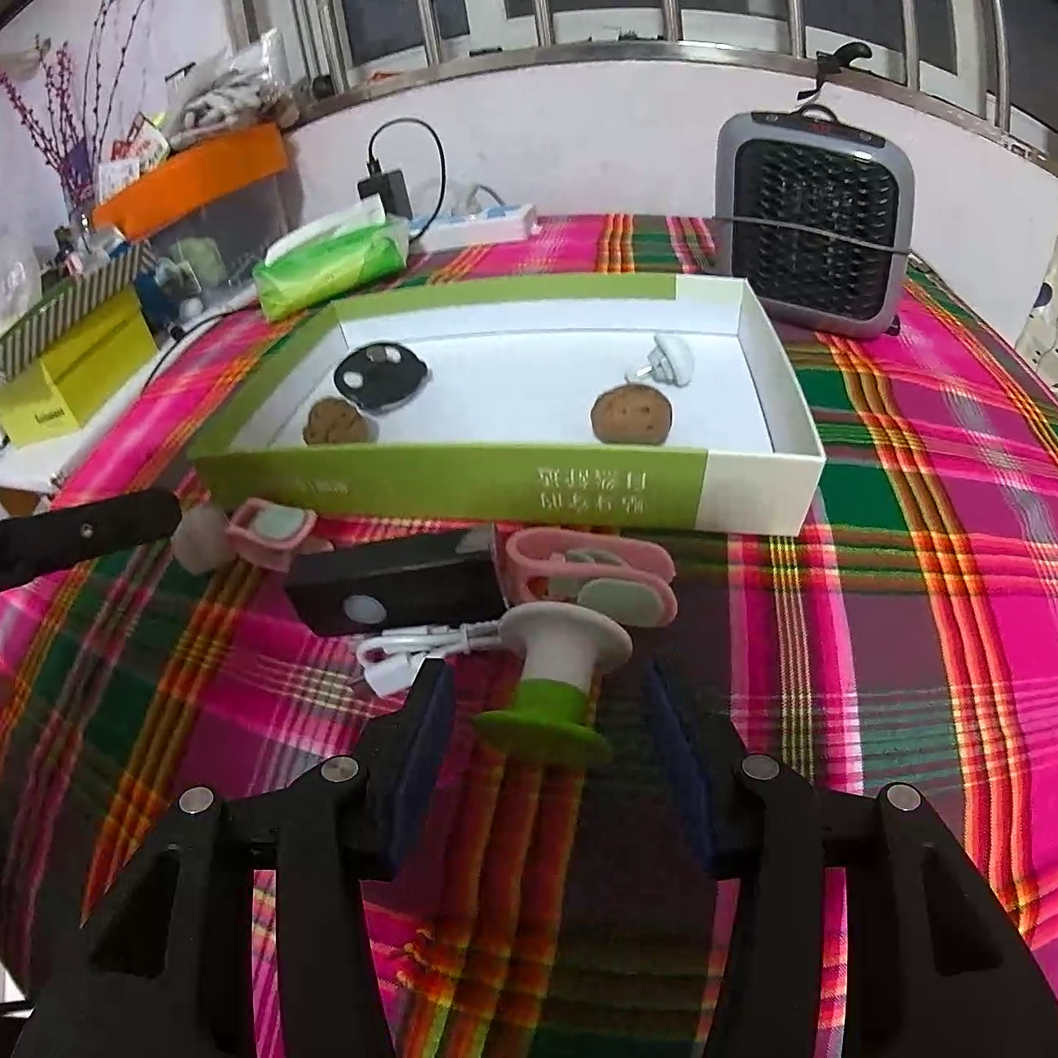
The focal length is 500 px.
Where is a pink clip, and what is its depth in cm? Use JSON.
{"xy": [536, 553], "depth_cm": 14.3}
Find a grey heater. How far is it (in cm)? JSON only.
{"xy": [816, 196], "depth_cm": 18.9}
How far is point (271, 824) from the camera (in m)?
0.065
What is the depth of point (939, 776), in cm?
9.7
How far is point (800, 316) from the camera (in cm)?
24.6
